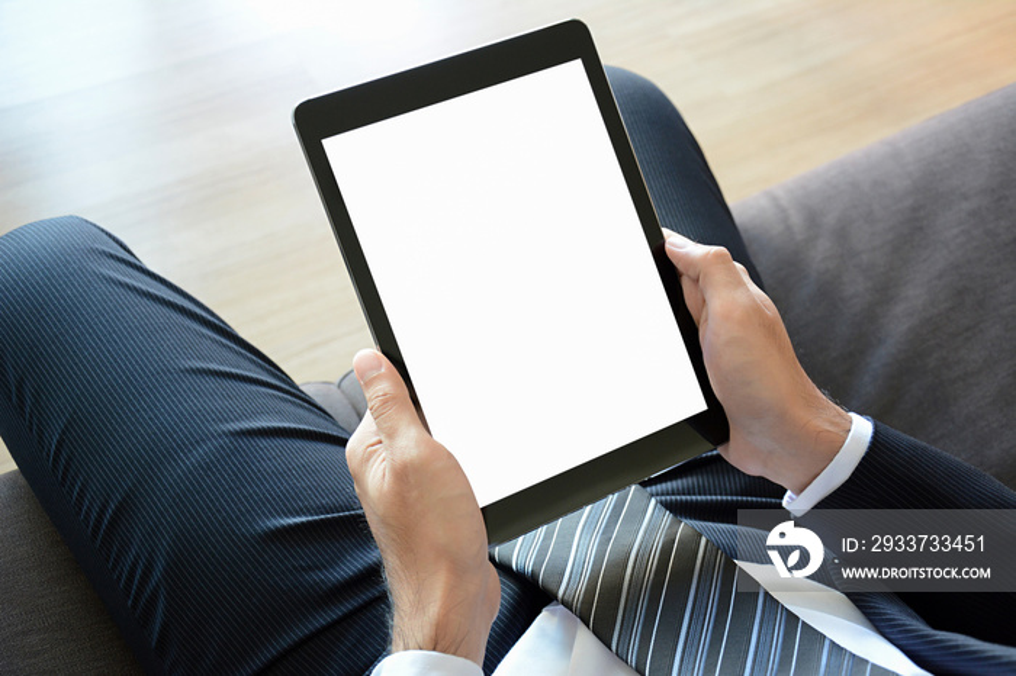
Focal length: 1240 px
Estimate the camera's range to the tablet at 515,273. 646 millimetres.
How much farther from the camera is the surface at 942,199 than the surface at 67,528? 179 millimetres.
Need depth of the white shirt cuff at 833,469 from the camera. 650 millimetres.
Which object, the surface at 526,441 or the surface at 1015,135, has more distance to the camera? The surface at 1015,135.
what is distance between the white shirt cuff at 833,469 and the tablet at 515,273 195 millimetres.
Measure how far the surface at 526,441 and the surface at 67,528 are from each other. 258 millimetres.
